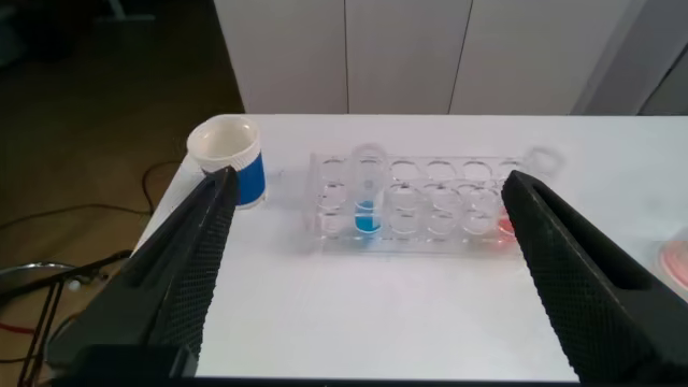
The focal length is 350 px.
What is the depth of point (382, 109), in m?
1.36
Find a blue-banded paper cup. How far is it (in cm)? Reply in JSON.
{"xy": [223, 143], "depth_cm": 38.3}
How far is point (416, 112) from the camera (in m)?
1.38
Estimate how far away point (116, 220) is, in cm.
141.6
